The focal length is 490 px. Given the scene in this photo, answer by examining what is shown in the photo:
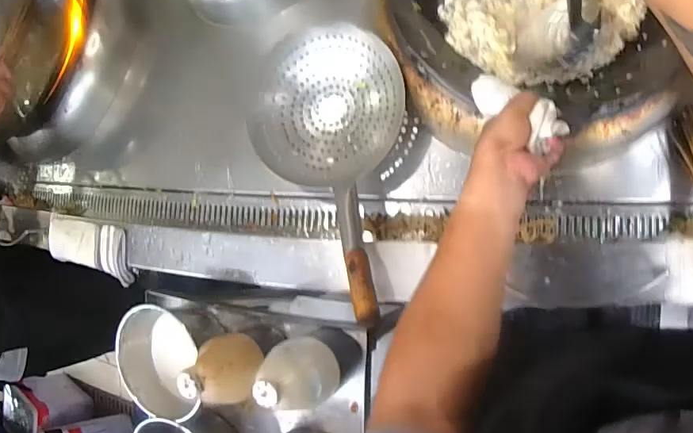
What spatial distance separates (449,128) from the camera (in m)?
0.694

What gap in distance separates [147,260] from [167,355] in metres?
0.184

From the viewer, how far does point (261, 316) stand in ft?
2.531

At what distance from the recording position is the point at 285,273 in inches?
30.29

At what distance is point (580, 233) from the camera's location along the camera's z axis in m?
0.688

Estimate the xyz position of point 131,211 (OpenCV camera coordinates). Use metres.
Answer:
(-0.443, 0.000, 0.935)

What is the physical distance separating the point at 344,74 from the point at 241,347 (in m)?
0.442

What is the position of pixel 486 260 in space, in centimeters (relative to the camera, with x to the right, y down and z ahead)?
(12.3, 4.0, 42.3)

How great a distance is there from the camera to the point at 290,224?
839mm

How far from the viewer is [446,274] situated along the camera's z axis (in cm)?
42.1

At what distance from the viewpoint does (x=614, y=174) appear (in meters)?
0.828

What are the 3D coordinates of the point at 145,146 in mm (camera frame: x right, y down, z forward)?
(-425, -129, 951)

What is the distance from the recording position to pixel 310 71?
2.574 feet

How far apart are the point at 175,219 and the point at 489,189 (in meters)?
0.656

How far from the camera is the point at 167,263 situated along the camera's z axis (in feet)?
2.697
